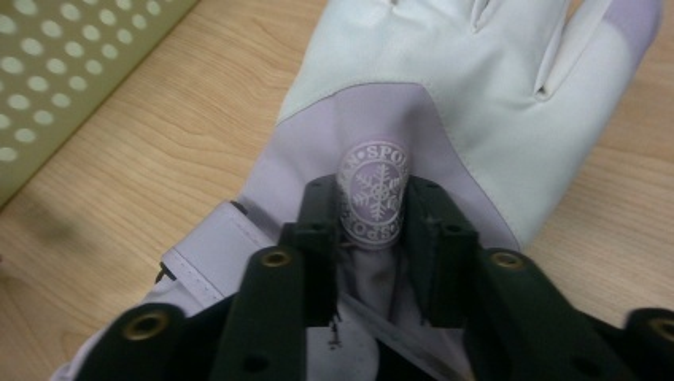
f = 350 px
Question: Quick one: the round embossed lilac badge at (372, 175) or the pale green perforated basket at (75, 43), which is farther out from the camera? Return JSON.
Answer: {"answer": "pale green perforated basket"}

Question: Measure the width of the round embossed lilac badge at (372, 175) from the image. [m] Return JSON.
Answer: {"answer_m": 0.016}

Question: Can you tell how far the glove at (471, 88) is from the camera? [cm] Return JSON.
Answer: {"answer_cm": 10.0}

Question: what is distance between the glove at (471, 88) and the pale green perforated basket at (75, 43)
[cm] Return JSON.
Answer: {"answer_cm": 23.8}

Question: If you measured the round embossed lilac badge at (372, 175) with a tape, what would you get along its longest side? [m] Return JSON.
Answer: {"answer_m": 0.029}

